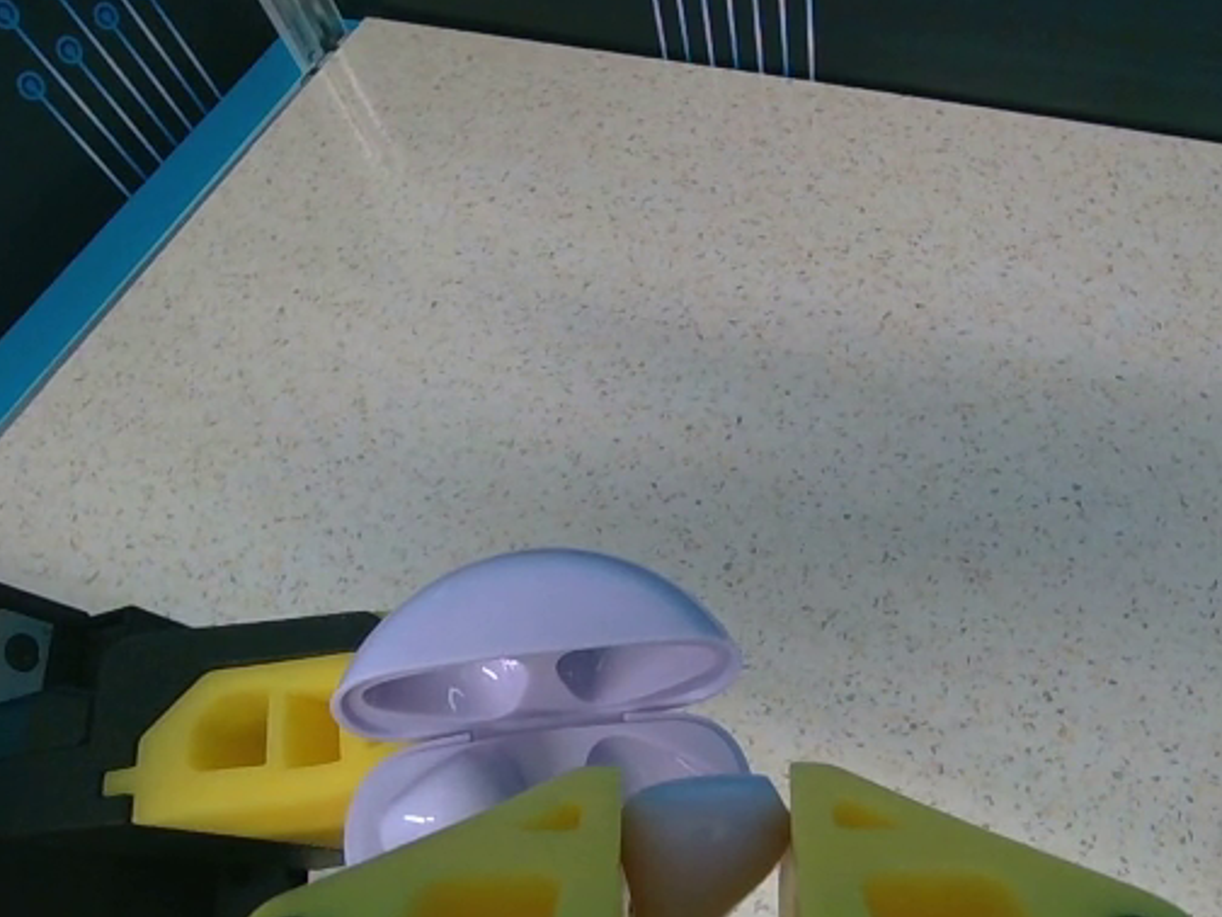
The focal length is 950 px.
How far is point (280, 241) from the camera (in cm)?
63.2
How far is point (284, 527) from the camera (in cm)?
51.1
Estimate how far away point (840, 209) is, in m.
0.571
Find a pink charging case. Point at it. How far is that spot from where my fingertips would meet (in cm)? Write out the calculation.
Where the fingertips would meet: at (706, 818), depth ≈ 9.3 cm
Pink charging case: at (534, 663), depth ≈ 11.0 cm
Ahead = object depth − fingertip depth = 11.0 − 9.3 = 1.7 cm
Right of the fingertips ≈ -2.0 cm
Down from the fingertips ≈ -1.2 cm
Distance = √(ahead² + right² + down²) = √(1.7² + (-2.0)² + (-1.2)²) = 2.9 cm
